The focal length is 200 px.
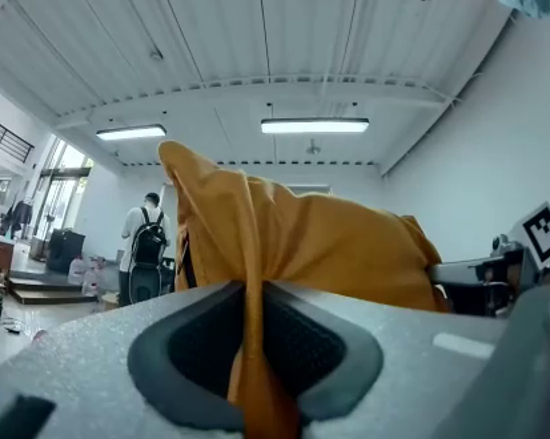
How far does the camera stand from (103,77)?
1461 mm

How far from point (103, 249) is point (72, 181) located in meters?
2.21

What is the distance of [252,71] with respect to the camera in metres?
1.67

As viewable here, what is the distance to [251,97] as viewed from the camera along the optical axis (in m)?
1.83

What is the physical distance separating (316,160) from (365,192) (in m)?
1.13

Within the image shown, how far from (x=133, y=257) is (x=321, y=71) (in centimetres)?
267.0

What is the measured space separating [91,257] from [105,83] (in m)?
3.45

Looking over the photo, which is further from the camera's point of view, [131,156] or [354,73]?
[131,156]

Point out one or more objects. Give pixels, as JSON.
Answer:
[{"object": "orange pillow fabric", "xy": [256, 381]}]

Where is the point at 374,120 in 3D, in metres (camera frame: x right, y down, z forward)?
(1.391, -1.284, 2.398)

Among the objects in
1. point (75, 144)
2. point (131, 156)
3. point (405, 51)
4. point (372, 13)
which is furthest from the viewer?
point (131, 156)

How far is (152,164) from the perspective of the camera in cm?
378.5

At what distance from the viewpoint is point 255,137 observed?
2888 millimetres

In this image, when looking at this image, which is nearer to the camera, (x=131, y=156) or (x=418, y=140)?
(x=418, y=140)

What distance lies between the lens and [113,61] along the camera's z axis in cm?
129.7

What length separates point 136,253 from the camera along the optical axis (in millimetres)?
1732

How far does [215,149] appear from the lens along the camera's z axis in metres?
3.24

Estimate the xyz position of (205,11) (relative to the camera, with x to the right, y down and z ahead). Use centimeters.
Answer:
(-51.2, -164.8, 101.2)
